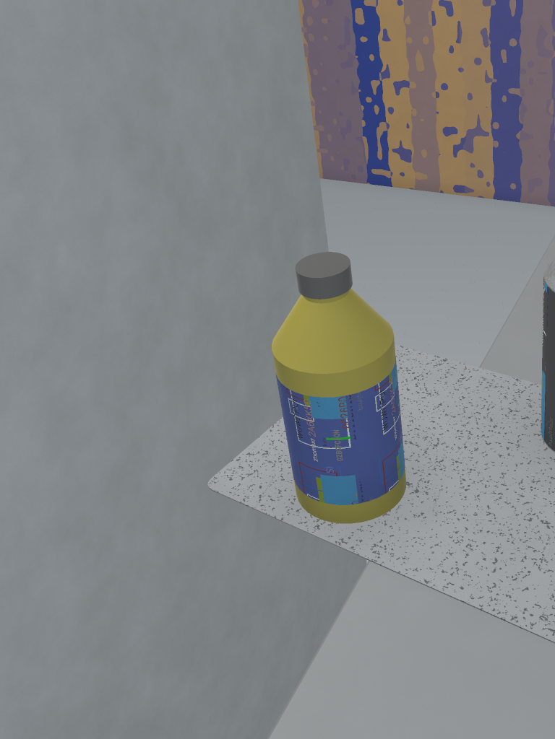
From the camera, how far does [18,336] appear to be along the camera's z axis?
69.2 centimetres

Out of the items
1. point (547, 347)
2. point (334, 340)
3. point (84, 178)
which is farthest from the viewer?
point (84, 178)

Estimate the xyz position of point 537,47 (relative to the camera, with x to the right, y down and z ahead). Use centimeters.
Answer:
(76.0, -94.4, 272.0)

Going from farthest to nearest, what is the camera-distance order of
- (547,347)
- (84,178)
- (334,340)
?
(84,178)
(547,347)
(334,340)

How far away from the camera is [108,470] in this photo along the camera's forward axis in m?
0.82

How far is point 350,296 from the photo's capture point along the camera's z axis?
506mm

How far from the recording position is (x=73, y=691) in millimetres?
820

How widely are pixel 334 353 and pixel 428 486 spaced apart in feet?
0.42

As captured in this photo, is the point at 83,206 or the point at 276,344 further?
the point at 83,206

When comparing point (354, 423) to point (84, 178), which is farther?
point (84, 178)

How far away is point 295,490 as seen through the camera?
58.3 centimetres

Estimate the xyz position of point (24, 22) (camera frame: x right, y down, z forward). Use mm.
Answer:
(-177, -243, 651)

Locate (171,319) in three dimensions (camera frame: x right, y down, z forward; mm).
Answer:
(-99, -47, 866)

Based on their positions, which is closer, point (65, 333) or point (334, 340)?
point (334, 340)

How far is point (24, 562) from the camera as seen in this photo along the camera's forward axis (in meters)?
0.74

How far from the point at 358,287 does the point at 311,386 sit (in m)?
2.21

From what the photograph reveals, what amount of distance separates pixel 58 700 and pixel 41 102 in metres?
0.50

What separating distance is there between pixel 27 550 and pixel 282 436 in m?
0.24

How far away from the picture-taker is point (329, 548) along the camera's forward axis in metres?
1.29

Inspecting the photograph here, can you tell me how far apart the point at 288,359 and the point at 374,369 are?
0.05 m

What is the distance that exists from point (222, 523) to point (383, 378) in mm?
537

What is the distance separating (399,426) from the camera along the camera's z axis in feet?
1.80

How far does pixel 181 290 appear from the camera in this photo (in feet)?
2.87
